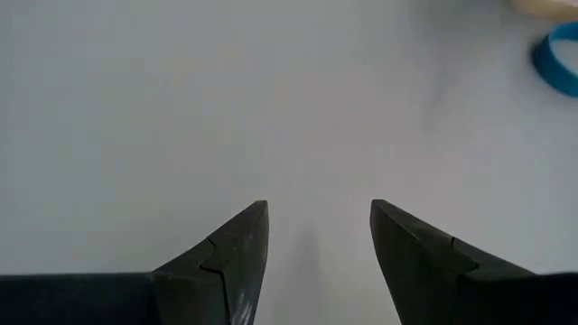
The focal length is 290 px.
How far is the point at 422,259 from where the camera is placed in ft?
0.23

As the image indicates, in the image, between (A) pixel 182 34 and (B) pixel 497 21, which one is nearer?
(A) pixel 182 34

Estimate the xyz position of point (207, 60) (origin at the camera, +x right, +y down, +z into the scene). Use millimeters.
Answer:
(-57, -70, 196)

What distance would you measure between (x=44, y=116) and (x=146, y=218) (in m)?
0.09

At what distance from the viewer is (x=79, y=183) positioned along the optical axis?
165 mm

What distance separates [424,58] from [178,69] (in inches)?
6.70

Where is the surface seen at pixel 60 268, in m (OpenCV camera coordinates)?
(-0.120, 0.054, 0.151)

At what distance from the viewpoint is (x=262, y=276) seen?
93 mm

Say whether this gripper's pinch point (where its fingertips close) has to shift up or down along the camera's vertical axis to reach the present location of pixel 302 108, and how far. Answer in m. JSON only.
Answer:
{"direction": "up", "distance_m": 0.054}

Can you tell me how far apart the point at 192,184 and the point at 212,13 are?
0.13 metres

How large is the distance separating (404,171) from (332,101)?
0.06 meters

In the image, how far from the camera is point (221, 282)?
2.25 inches

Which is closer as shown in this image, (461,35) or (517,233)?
(517,233)

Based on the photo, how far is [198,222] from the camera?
0.16 metres

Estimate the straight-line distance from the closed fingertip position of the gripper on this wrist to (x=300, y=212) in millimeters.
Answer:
60

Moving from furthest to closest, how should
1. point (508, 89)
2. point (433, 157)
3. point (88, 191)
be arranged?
point (508, 89) → point (433, 157) → point (88, 191)

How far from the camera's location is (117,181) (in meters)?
0.17

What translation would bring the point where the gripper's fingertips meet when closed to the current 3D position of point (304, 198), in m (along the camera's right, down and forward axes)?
(-0.004, 0.001, 0.062)

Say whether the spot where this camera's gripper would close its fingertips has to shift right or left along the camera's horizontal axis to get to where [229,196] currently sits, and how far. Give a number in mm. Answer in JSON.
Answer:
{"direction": "left", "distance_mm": 46}

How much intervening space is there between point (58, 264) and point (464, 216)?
0.23 meters

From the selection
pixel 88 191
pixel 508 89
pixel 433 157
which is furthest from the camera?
pixel 508 89

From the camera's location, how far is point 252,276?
0.08 metres

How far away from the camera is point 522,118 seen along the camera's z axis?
0.20m

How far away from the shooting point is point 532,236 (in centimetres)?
17.2

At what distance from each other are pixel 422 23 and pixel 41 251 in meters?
0.28

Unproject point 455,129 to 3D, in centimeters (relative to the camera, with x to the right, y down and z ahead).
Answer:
(10.6, -2.3, 19.2)

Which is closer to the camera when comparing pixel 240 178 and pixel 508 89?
pixel 240 178
